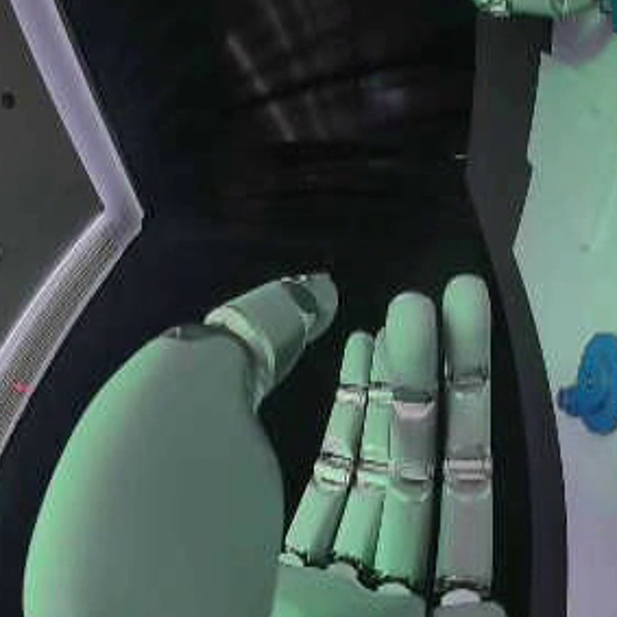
Input: Tell me if the point at (22, 201) is farther away than the point at (73, 212).
Output: nope
Input: Distance of the point at (38, 223) from camera < 2000 mm?
Output: yep
Input: The point at (88, 186) to the point at (73, 212), how far? Answer in mm. A rough figure will do.
Output: approximately 160 mm
Input: The point at (14, 367) or the point at (81, 230), which one's closer?
Output: the point at (14, 367)
Input: Does the gap between the lens and the point at (55, 201) exceed 500 mm?
Output: yep
